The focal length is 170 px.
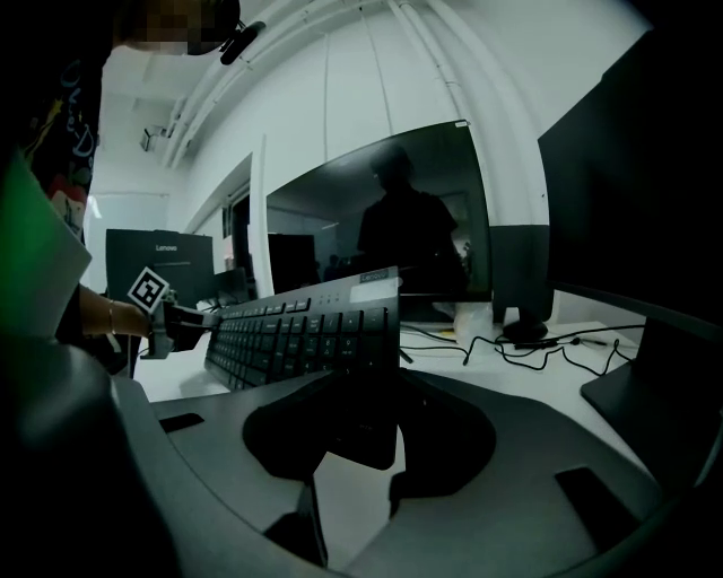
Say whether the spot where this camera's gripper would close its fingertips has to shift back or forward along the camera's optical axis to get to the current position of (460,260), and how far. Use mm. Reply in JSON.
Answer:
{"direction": "forward", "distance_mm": 181}

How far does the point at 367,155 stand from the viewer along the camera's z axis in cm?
32.8

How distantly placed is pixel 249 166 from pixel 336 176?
1.133 meters

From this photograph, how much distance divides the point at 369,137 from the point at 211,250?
3.093 ft

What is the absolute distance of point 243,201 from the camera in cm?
119.0

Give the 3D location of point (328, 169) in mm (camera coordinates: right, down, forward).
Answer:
(-107, -297, 377)

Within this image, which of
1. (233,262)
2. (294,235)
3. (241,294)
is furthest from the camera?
(233,262)

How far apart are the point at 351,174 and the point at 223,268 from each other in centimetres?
175.4

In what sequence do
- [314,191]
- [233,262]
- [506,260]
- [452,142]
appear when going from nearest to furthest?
[452,142] < [506,260] < [314,191] < [233,262]

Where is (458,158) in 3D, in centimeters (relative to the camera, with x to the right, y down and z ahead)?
(16.3, -24.0, 25.4)

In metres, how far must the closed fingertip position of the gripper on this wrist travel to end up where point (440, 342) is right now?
0.299

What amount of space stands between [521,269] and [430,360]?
30.0cm

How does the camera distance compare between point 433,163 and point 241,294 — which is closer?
point 433,163

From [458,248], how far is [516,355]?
0.230 metres

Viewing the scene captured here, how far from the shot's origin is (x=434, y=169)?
277 mm

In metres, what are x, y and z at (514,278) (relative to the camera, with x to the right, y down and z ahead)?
(0.339, -0.021, 0.334)

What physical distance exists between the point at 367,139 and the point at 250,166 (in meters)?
0.968

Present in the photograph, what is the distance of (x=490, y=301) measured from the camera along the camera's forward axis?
272 mm

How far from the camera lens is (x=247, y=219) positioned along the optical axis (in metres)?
1.203

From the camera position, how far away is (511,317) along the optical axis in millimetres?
346

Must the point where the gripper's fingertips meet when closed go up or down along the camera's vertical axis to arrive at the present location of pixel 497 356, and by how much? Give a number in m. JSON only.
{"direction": "down", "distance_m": 0.076}

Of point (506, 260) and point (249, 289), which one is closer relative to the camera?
point (506, 260)

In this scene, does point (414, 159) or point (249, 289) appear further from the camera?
point (249, 289)

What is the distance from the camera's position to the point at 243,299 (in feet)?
2.739

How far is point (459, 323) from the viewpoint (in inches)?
12.91

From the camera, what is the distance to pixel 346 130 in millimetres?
578

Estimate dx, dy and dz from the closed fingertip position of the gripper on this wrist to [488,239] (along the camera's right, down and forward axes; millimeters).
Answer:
(214, -136, 154)
